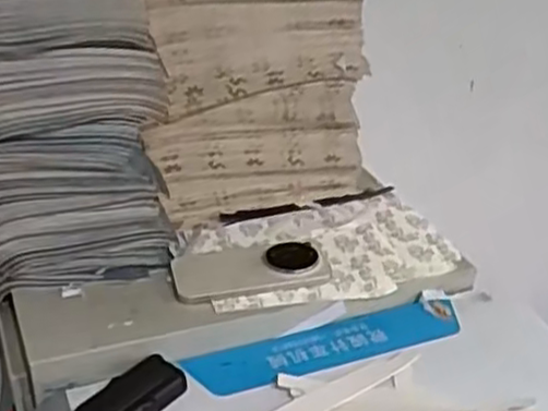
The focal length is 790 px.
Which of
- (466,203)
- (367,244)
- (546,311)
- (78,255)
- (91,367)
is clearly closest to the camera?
(91,367)

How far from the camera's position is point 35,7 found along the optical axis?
26.18 inches

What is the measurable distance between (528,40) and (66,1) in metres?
0.765

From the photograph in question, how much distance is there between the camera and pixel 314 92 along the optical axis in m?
0.878

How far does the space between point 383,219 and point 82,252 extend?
347 mm

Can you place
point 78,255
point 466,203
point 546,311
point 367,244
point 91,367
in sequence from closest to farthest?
1. point 91,367
2. point 78,255
3. point 367,244
4. point 466,203
5. point 546,311

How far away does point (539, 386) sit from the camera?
27.93 inches

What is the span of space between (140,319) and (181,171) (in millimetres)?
198

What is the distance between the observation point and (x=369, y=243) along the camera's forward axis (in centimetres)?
88.5

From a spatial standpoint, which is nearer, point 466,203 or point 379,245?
point 379,245

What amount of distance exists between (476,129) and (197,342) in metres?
0.678

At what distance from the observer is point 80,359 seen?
0.704 metres

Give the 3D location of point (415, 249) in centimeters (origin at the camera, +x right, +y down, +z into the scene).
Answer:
(15.7, 4.9, 88.3)

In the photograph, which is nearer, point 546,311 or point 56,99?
point 56,99

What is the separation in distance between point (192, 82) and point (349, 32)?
18.7 centimetres

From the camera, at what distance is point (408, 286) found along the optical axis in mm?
830

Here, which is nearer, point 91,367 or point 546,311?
point 91,367

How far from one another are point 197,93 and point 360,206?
0.254 m

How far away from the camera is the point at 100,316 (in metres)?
0.760

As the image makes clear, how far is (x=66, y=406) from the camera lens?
0.711 metres

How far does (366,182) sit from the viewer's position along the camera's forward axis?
0.999 metres

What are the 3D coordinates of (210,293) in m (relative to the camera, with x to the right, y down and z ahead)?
(-0.064, 0.089, 0.786)

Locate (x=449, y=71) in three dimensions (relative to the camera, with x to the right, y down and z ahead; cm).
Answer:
(24.4, -18.5, 113.3)
